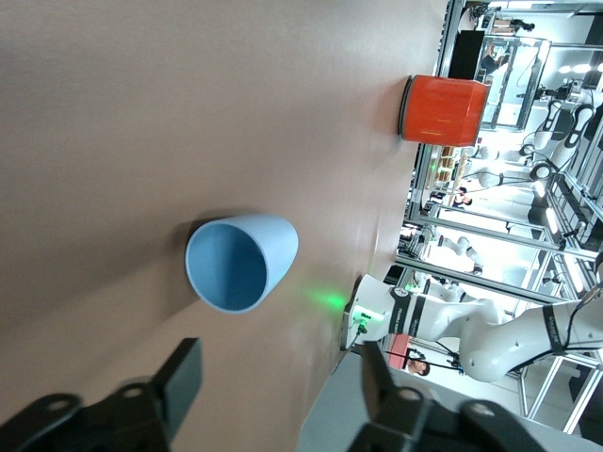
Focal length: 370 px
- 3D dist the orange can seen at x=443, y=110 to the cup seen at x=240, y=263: 80.2 cm.
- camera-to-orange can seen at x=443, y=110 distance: 95.1 cm.
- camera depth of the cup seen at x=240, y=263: 36.8 cm.
